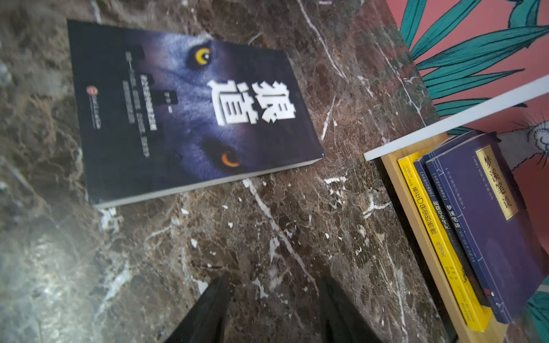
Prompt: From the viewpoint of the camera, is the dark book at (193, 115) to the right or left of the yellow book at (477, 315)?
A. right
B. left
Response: B

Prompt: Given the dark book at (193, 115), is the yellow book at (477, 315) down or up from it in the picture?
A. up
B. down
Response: B

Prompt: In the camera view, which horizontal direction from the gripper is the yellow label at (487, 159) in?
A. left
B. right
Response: B

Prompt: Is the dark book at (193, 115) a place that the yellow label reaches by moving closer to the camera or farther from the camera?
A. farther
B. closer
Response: B

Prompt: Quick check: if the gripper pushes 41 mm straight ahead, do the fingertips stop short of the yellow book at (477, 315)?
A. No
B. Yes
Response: B

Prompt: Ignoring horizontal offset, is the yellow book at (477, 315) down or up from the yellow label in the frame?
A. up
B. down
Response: B

